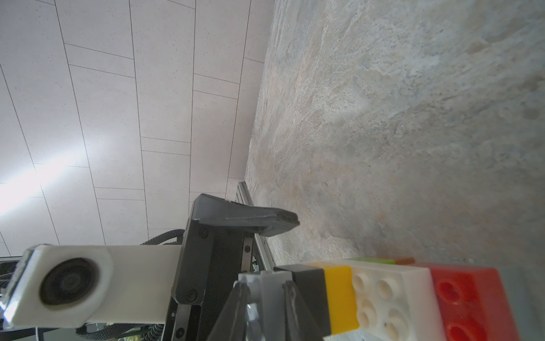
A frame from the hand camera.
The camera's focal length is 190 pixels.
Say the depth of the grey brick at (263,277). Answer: 105 mm.
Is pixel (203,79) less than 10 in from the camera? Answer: No.
